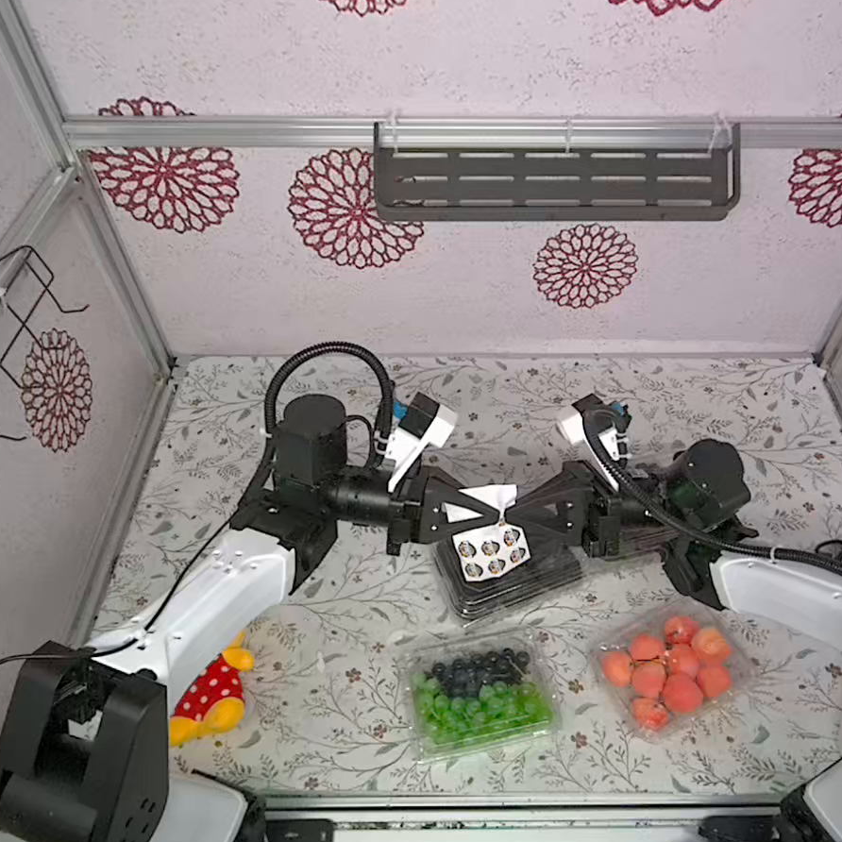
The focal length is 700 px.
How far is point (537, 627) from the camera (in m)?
0.928
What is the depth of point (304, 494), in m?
0.652
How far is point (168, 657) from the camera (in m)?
0.468
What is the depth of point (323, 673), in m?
0.887
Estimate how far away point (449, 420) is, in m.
0.647
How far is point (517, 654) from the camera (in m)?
0.882
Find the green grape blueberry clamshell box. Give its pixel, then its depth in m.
(474, 696), 0.824 m
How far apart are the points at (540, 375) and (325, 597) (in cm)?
52.4
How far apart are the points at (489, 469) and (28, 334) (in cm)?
63.7
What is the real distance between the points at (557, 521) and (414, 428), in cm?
18.1
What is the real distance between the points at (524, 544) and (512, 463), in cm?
37.2
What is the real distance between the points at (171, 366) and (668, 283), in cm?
87.9
